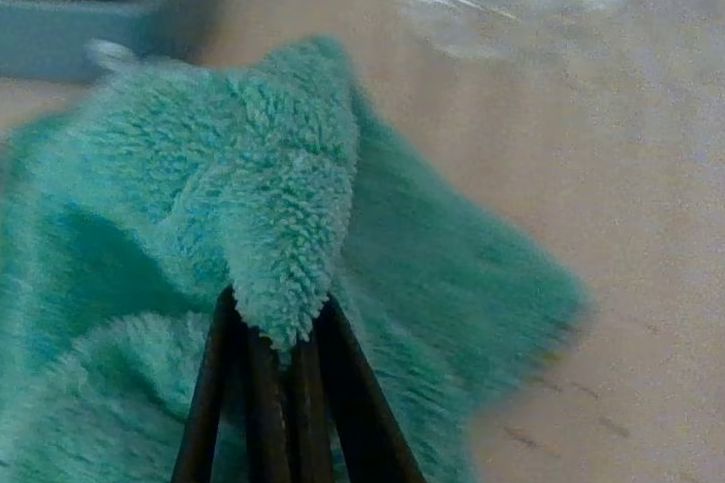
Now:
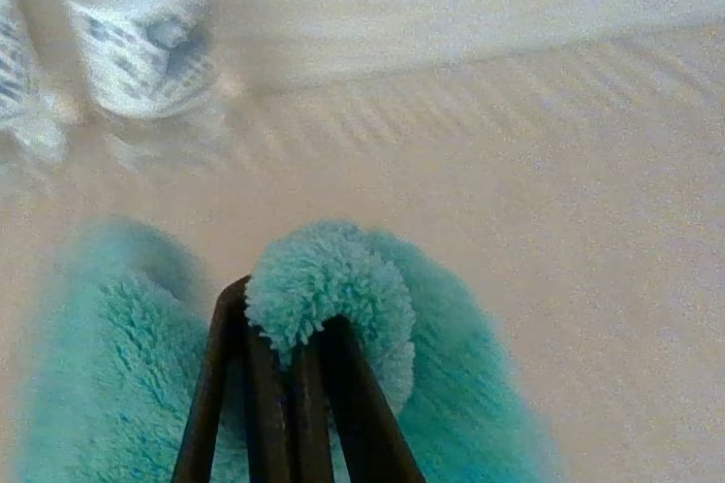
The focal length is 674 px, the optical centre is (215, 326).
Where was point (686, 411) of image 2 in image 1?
out of view
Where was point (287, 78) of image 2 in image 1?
out of view
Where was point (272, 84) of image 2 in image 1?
out of view
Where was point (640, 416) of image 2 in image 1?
out of view
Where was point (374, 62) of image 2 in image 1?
out of view
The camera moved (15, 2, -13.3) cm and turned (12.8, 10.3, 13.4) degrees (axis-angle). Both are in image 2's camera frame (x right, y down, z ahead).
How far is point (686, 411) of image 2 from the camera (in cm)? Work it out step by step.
In image 1: out of view, so can't triangulate
Depth by eye ≈ 27.4 cm
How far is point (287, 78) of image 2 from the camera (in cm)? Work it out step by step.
In image 1: out of view, so can't triangulate
Depth by eye ≈ 47.7 cm
